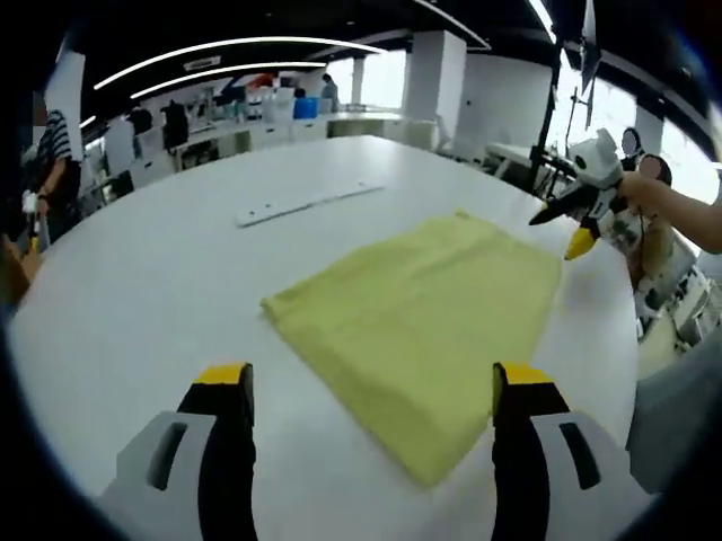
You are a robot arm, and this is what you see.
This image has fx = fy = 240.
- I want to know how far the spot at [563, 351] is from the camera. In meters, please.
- ~0.186 m
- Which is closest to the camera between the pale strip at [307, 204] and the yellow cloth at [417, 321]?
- The yellow cloth
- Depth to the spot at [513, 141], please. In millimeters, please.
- ~3161 mm
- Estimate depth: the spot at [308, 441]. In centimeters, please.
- ~12.9 cm
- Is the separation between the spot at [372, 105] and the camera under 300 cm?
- No
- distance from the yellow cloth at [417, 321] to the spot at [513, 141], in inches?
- ~173.6 in
